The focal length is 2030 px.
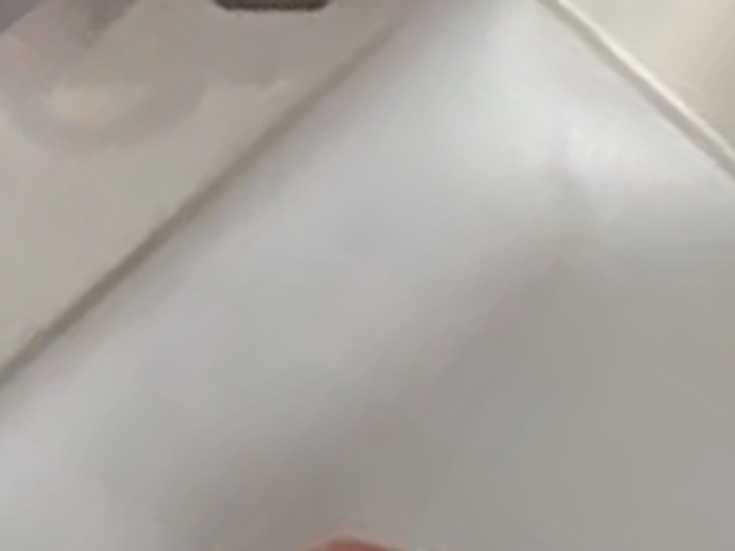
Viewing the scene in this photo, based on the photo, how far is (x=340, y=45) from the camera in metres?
0.62

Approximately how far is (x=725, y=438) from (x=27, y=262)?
26.9 cm

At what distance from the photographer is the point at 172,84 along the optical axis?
612mm

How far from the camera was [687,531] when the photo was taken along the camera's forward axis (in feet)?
2.41

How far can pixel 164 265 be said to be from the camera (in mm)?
635

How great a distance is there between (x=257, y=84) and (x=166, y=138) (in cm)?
3.2

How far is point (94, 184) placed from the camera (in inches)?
23.71

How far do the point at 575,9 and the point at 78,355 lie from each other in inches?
7.36

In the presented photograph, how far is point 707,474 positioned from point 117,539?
0.21 meters

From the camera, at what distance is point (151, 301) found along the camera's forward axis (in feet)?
2.10

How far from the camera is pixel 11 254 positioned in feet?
1.95

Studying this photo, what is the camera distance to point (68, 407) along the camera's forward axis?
0.64m

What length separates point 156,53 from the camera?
2.012ft

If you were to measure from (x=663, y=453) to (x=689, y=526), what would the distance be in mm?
27

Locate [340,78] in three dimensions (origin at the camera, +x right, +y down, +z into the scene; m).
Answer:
(-0.008, -0.060, 0.620)

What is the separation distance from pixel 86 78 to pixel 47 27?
0.02m

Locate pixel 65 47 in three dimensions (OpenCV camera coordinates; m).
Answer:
(-0.091, -0.069, 0.609)

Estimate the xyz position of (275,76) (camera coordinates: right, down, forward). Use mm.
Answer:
(-28, -60, 612)
